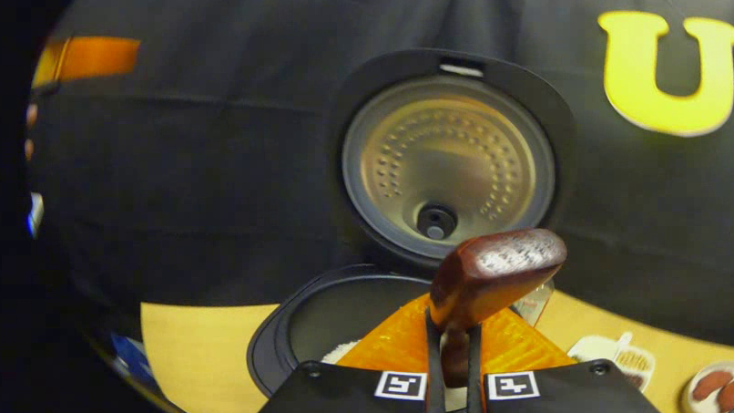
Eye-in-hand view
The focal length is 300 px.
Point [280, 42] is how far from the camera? About 75.6cm from the camera.
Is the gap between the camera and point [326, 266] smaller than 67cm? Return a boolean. false
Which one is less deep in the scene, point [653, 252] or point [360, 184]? Closer: point [360, 184]
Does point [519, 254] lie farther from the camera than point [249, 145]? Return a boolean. false
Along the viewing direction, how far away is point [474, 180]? Point [474, 180] sits about 25.1cm away.
